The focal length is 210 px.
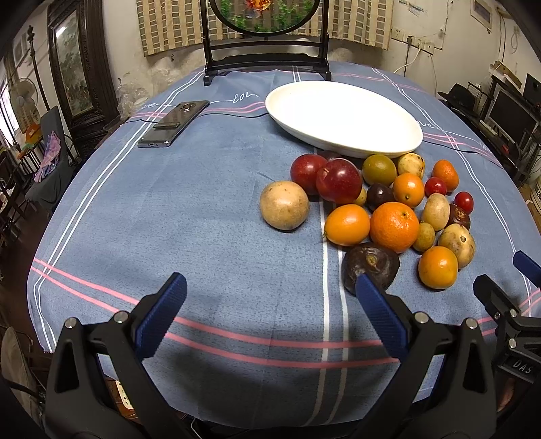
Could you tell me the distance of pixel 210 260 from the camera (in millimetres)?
163

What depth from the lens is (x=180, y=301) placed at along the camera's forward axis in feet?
0.315

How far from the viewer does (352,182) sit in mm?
153

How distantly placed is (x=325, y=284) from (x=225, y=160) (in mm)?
182

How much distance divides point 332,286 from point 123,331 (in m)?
0.138

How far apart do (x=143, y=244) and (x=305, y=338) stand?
0.164m

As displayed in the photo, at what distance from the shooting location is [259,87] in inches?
15.71

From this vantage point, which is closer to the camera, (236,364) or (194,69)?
(236,364)

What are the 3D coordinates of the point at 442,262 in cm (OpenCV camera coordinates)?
(13.7, 3.8, 12.0)

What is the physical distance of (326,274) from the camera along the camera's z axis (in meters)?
0.154

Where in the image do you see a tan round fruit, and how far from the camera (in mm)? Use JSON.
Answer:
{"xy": [285, 205], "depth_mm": 166}

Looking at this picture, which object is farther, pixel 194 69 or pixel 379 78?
pixel 194 69

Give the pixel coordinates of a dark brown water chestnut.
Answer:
[370, 267]

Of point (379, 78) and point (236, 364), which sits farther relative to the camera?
point (379, 78)

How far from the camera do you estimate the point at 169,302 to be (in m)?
0.085

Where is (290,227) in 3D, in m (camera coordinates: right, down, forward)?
(0.017, 0.011, 0.173)

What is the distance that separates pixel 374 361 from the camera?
0.320 feet

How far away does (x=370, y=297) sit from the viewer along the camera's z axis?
3.49 inches

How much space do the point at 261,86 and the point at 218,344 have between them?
469mm

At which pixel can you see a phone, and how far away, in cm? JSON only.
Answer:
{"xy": [174, 123], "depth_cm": 30.4}
